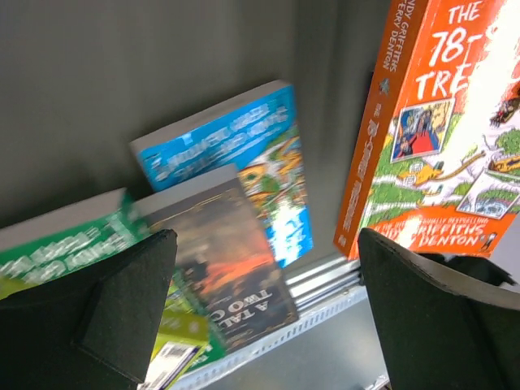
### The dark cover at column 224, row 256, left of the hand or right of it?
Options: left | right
left

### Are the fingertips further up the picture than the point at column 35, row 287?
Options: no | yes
yes

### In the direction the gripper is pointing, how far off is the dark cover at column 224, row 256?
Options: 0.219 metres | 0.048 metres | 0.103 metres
0.048 metres

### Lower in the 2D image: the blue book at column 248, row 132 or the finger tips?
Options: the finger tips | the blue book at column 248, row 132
the finger tips

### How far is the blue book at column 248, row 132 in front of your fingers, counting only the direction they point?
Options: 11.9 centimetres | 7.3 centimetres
11.9 centimetres

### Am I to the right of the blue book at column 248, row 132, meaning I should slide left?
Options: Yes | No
Yes

